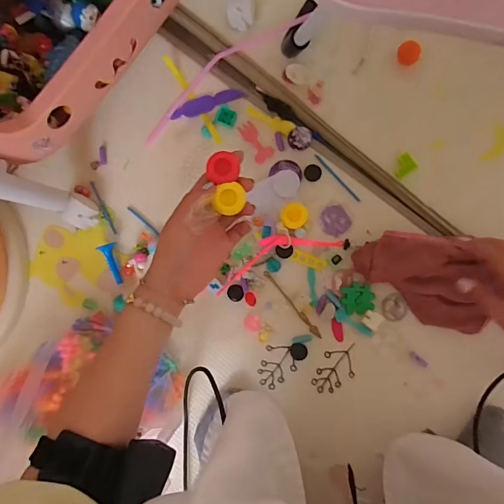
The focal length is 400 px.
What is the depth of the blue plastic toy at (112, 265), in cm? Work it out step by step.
Endpoints: (101, 245), (123, 283)
Real size ≈ 5.6 cm
Size in pixels = √((123 - 101)² + (283 - 245)²) = 44 px
Distance from the camera = focal length · real size / size in pixels = 400 · 5.6 / 44 = 50.9 cm
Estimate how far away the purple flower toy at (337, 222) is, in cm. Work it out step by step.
Endpoints: (336, 204), (336, 237)
Real size ≈ 4.1 cm
Size in pixels = 237 - 204 = 33 px
Distance from the camera = focal length · real size / size in pixels = 400 · 4.1 / 33 = 49.7 cm
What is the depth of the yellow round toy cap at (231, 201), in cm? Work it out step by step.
Endpoints: (230, 182), (230, 216)
Real size ≈ 3.2 cm
Size in pixels = 216 - 182 = 34 px
Distance from the camera = focal length · real size / size in pixels = 400 · 3.2 / 34 = 37.6 cm
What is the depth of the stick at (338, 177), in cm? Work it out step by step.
Endpoints: (315, 154), (359, 202)
Real size ≈ 8.0 cm
Size in pixels = √((359 - 315)² + (202 - 154)²) = 65 px
Distance from the camera = focal length · real size / size in pixels = 400 · 8.0 / 65 = 49.2 cm
